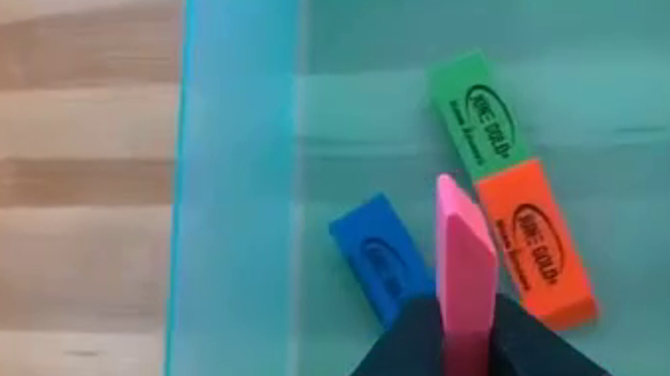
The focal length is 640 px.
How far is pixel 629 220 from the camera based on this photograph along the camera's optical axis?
185 millimetres

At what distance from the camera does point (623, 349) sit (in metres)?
0.18

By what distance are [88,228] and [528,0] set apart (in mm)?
170

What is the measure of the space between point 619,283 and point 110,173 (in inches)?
6.94

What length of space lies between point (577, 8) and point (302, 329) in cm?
13.6

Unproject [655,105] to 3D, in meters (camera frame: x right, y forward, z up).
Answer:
(0.098, 0.189, 0.025)

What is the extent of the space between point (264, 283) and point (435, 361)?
0.13m

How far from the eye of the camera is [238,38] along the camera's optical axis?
0.19 m

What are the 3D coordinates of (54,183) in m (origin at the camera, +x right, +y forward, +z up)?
(-0.100, 0.244, 0.001)

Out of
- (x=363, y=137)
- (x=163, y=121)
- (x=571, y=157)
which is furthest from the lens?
(x=163, y=121)

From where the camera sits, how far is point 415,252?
7.56 inches

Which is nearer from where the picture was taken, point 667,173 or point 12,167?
point 667,173

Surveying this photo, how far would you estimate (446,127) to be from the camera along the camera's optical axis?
206 millimetres

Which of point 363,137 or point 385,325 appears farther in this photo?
point 363,137

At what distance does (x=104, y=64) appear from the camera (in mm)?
248

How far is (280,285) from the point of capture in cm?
21.1

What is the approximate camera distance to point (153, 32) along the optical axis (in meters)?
0.24

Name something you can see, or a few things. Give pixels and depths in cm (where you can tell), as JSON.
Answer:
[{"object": "pink eraser", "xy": [462, 242]}, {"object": "blue eraser", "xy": [377, 258], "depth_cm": 19.5}, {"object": "red-orange", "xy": [536, 244], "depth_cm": 18.1}]
